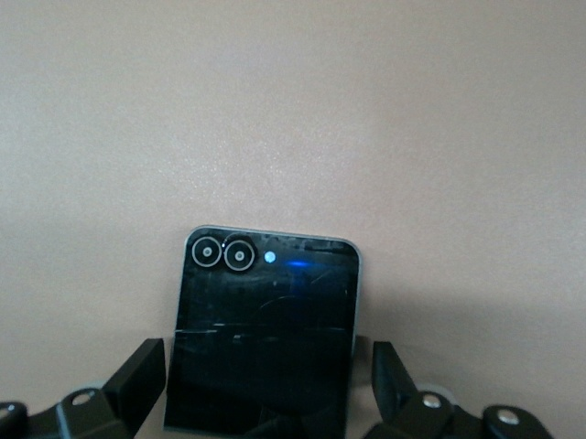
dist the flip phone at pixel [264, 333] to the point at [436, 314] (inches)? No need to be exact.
Straight line: 3 inches.
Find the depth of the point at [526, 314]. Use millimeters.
151 millimeters or so.
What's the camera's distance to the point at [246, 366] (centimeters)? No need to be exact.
14 centimeters.
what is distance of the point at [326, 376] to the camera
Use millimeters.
About 142 millimeters.
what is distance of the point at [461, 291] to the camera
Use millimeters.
153 millimeters from the camera.
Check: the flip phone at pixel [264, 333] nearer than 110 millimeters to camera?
No.
